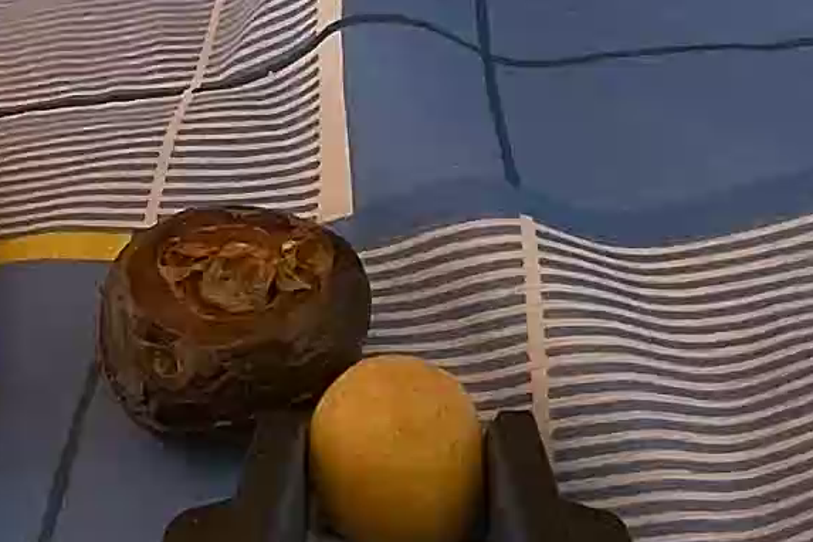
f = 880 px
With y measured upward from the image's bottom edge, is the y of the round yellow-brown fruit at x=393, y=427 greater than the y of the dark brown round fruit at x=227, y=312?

no

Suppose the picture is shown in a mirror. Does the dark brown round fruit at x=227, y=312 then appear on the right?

yes

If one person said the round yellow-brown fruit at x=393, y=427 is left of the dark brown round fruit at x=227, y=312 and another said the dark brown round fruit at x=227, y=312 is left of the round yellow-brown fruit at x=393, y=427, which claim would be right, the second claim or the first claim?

the second claim

